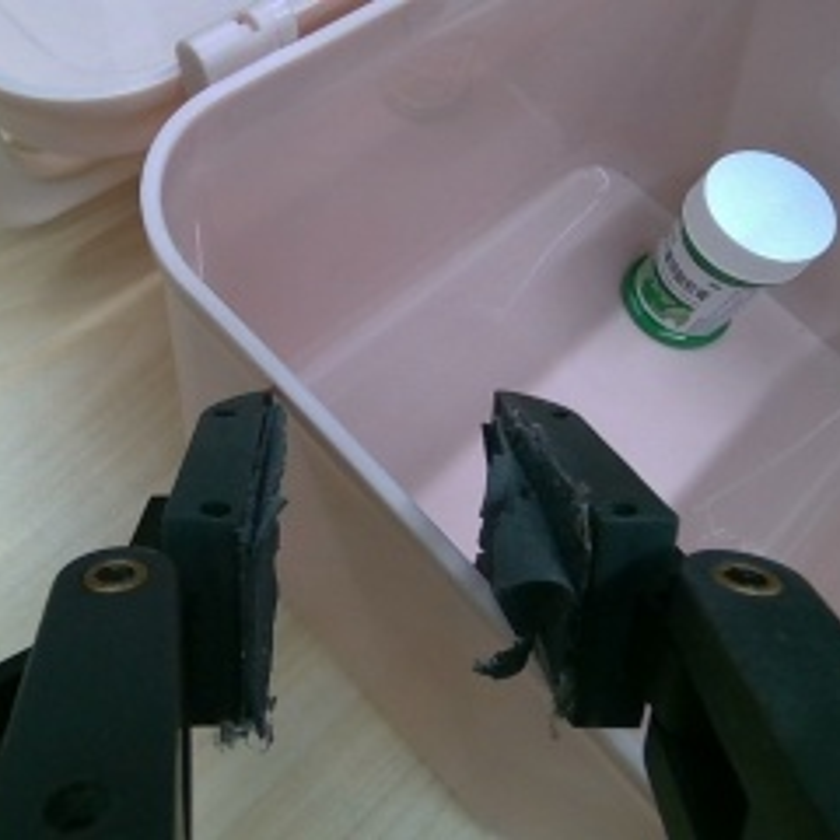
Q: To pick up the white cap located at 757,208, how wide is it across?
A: Best guess: 1.5 inches.
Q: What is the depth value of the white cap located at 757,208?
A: About 8.6 inches from the camera.
